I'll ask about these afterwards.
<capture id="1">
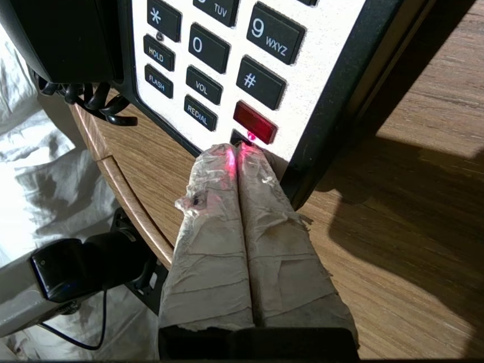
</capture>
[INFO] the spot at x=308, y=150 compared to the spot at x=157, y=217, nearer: the spot at x=308, y=150
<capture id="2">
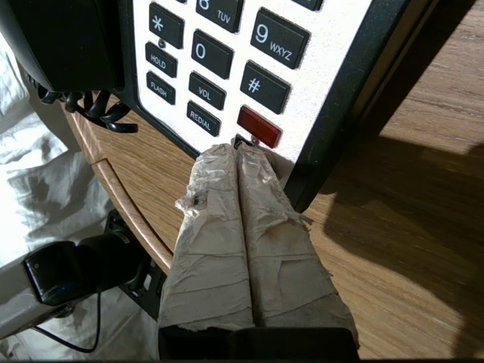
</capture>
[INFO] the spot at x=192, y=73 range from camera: 4 inches
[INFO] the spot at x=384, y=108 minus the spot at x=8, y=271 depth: -12 inches
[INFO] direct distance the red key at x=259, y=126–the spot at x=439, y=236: 3 inches
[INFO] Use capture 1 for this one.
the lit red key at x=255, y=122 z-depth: 4 inches
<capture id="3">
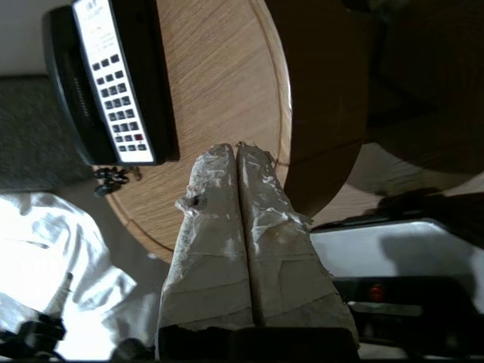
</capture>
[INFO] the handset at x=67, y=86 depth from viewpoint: 17 inches
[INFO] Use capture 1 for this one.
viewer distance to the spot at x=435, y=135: 4 inches
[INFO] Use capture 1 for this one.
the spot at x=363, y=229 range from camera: 6 inches
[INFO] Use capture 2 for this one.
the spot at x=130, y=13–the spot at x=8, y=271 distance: 17 inches
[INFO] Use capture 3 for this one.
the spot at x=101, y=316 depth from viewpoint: 32 inches
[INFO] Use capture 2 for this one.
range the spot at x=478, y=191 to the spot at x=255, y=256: 3 inches
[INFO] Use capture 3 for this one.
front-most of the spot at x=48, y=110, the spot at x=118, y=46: the spot at x=118, y=46
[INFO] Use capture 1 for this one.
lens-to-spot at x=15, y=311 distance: 16 inches
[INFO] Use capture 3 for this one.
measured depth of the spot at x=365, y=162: 37 inches
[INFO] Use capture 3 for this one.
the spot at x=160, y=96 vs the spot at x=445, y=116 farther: the spot at x=445, y=116
